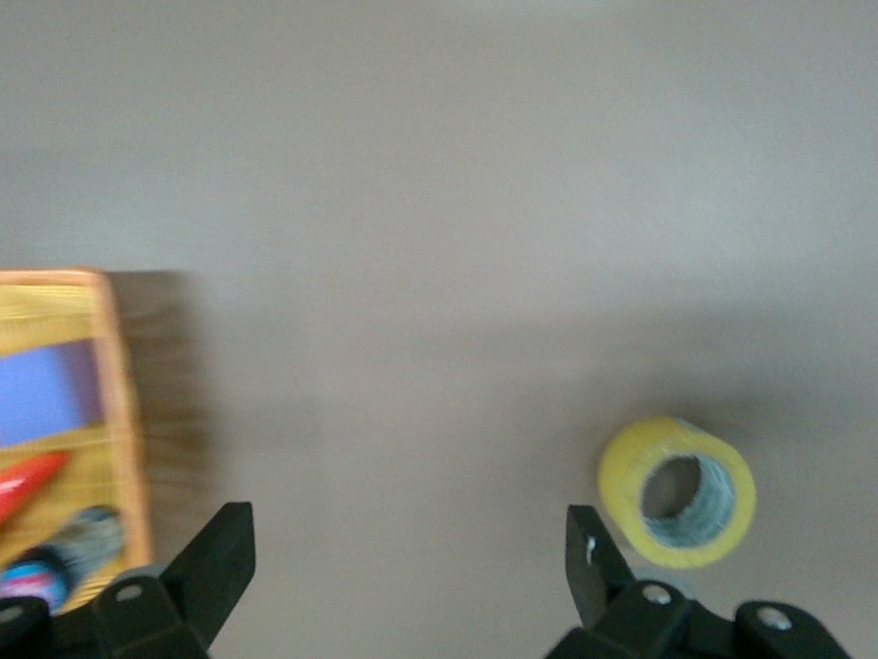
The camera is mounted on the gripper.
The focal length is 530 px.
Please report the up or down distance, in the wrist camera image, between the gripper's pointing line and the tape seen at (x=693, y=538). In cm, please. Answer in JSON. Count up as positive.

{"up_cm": -12.2}

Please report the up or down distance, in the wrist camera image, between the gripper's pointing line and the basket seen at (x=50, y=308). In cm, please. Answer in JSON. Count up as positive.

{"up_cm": 6.2}

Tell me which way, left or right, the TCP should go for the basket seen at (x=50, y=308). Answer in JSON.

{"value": "left"}

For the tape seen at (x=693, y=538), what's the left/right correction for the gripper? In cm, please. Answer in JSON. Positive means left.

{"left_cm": -20.9}

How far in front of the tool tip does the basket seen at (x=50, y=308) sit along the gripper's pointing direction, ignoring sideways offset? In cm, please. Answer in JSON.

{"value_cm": 23.7}

